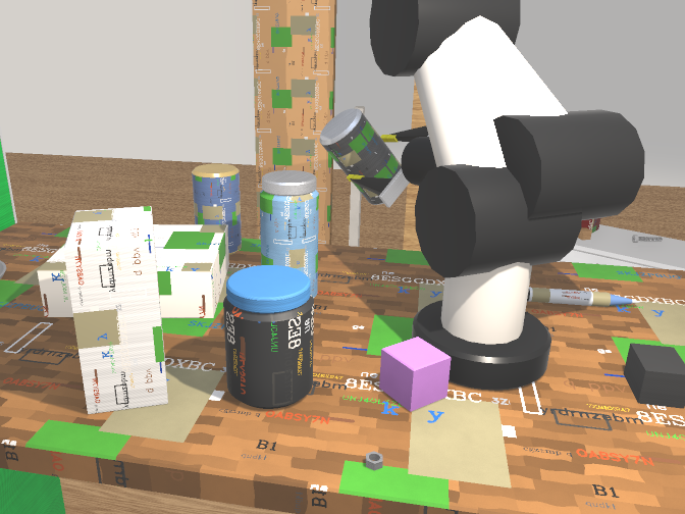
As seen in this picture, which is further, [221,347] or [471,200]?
[221,347]

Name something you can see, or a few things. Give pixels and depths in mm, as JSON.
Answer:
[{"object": "can", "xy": [218, 200], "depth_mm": 846}, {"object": "box", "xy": [116, 308], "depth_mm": 501}, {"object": "nut", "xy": [374, 460], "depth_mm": 491}, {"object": "jar", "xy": [291, 222], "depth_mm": 695}]

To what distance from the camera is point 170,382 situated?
0.579 metres

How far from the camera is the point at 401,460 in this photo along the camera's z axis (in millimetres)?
493

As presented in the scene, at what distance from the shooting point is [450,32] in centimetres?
58.6

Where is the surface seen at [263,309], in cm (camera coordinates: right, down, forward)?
(-6.5, 4.3, 50.8)

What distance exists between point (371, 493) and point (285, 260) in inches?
12.46

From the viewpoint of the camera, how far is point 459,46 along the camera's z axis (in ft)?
1.923

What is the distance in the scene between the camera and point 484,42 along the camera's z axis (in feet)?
1.912

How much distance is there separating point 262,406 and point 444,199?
245mm

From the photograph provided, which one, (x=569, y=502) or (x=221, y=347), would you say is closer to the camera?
(x=569, y=502)

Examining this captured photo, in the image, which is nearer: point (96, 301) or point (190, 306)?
point (96, 301)

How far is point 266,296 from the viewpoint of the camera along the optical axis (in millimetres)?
509

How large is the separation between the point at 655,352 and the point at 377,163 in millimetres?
386

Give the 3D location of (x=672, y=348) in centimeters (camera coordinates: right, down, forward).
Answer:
(31.0, 8.6, 60.7)

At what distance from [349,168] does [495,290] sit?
30.6cm

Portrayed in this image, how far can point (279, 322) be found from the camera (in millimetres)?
512

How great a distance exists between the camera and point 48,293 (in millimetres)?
680
